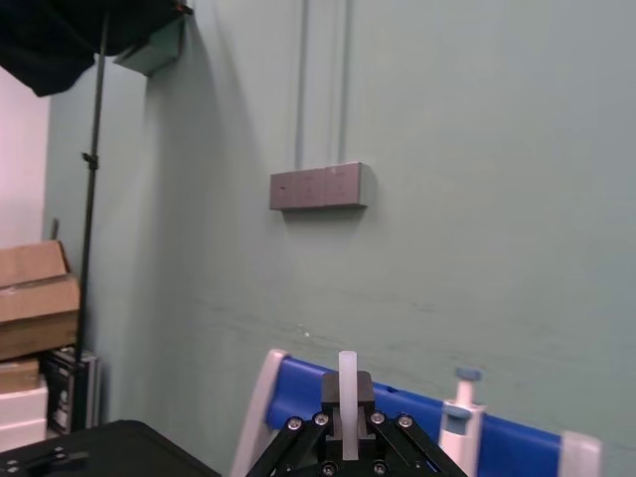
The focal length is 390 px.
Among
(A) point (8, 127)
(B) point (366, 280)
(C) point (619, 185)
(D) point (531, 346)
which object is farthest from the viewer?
(A) point (8, 127)

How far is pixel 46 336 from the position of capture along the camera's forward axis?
5.201 feet

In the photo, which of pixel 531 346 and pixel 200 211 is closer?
pixel 531 346

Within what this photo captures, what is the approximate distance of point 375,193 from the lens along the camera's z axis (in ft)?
2.640

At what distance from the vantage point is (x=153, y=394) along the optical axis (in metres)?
1.344

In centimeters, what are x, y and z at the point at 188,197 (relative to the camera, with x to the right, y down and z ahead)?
(-43.2, -15.4, 126.3)

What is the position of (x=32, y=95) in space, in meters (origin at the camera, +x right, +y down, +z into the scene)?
(-1.650, -0.850, 2.210)

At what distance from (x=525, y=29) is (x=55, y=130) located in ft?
8.017

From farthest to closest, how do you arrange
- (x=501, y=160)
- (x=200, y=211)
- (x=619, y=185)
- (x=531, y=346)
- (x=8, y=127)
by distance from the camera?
(x=8, y=127), (x=200, y=211), (x=501, y=160), (x=531, y=346), (x=619, y=185)

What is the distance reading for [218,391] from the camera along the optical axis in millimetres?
1107

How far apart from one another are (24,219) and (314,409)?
2516 mm

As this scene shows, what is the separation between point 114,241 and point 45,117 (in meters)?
1.232

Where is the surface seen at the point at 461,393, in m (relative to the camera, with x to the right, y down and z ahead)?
(0.101, 0.108, 0.283)

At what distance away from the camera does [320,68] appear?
3.024 feet

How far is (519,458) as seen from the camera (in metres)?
0.267

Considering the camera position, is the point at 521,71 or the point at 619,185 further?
the point at 521,71

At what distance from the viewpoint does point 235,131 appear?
1.123 m

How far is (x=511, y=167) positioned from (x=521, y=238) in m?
0.119

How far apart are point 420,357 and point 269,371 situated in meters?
0.400

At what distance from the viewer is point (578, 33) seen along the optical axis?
1.934ft

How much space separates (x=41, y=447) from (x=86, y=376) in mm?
920

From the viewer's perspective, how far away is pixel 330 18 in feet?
2.983

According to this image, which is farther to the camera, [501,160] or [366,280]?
[366,280]
